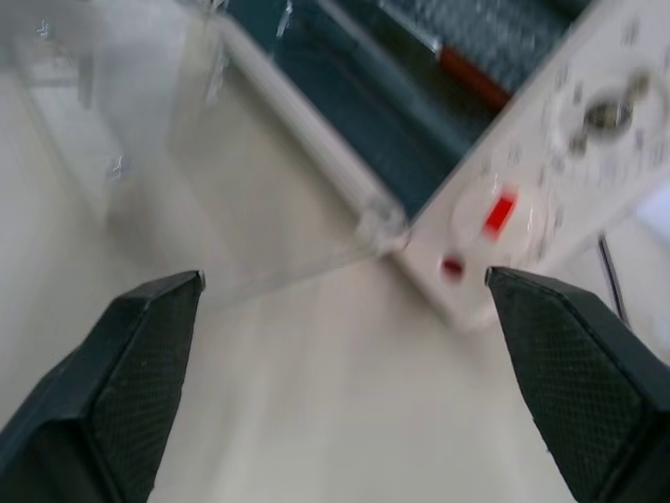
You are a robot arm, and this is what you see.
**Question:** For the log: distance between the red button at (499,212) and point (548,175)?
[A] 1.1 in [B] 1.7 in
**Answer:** [A]

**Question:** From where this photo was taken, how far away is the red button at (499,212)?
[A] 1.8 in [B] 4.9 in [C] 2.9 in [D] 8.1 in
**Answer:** [D]

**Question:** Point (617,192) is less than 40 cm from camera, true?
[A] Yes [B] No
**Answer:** [A]

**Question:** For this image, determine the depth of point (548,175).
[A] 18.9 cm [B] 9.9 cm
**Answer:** [A]

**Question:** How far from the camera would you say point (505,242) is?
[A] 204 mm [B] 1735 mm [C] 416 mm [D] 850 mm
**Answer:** [A]

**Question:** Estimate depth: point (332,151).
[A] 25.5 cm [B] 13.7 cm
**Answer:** [A]

